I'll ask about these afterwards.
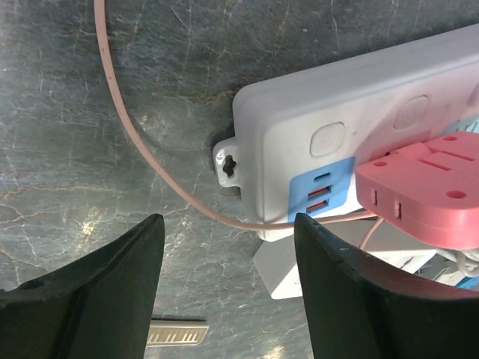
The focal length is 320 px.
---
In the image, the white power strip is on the right.
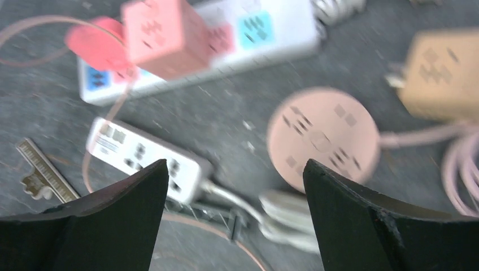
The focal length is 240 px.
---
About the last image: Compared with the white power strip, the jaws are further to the right in the image.
